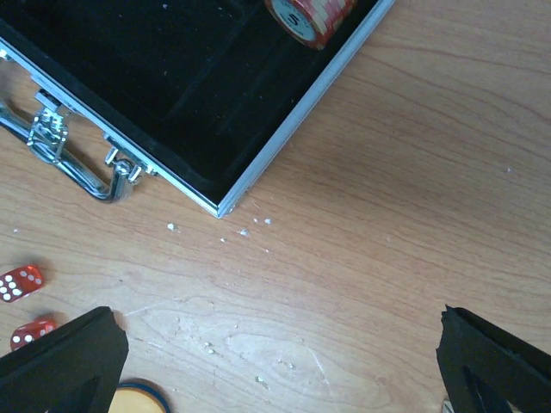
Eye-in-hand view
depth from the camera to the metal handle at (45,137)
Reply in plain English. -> The depth of the metal handle at (45,137) is 17.5 cm.
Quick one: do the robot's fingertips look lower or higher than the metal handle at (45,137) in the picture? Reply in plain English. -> In the picture, the robot's fingertips appear lower than the metal handle at (45,137).
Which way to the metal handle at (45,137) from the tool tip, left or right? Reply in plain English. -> To center on the metal handle at (45,137), the arm must translate left.
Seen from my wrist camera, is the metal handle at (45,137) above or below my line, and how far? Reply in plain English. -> The vertical component of the metal handle at (45,137)'s offset from the gripper axis, in the wrist image, is 2.8 cm up.
